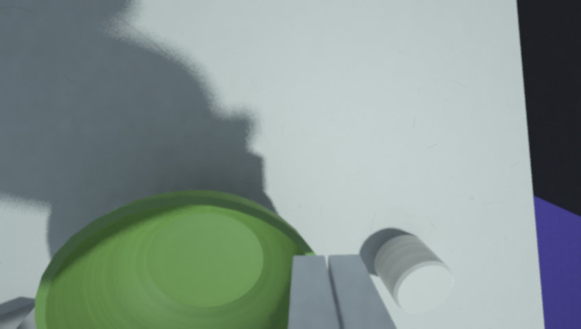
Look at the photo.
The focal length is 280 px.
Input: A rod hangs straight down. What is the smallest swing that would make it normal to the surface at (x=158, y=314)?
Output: 42°
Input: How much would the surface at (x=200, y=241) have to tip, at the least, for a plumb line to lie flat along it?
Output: 90°
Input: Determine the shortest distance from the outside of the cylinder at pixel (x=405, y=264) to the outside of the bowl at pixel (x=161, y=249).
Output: 38 millimetres
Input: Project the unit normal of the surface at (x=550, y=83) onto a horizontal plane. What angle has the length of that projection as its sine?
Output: 90°
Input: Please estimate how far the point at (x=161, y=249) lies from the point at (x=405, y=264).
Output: 111 millimetres
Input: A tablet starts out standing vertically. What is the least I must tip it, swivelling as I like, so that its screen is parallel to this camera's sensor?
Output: 69°
